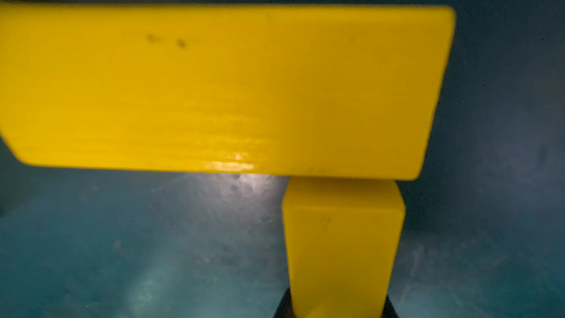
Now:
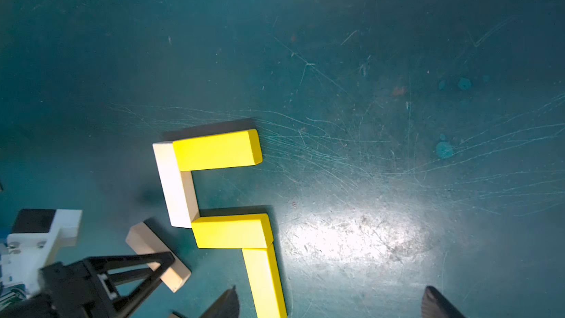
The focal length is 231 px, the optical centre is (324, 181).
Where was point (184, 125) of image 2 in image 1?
out of view
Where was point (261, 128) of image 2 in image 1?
out of view
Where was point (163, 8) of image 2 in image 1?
out of view
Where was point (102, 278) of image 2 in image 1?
out of view
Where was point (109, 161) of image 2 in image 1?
out of view
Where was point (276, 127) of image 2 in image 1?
out of view
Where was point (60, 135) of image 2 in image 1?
out of view
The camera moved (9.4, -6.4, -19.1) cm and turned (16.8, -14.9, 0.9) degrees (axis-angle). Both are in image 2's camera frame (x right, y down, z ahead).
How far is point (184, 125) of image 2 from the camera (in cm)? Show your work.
Same point in image 1: out of view, so can't triangulate
Depth by eye: about 23.4 cm
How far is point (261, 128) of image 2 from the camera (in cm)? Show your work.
Same point in image 1: out of view, so can't triangulate
Depth by eye: about 21.2 cm
